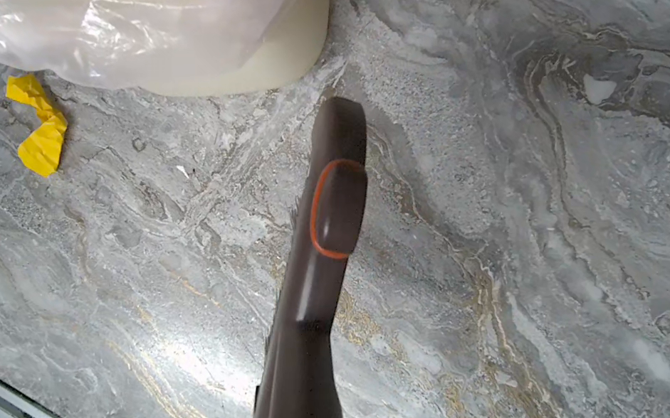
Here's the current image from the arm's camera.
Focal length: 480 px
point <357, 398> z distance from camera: 37.0 cm
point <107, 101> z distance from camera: 43.7 cm
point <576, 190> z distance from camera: 35.1 cm
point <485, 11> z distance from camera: 37.4 cm
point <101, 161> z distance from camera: 43.4 cm
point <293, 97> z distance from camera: 40.0 cm
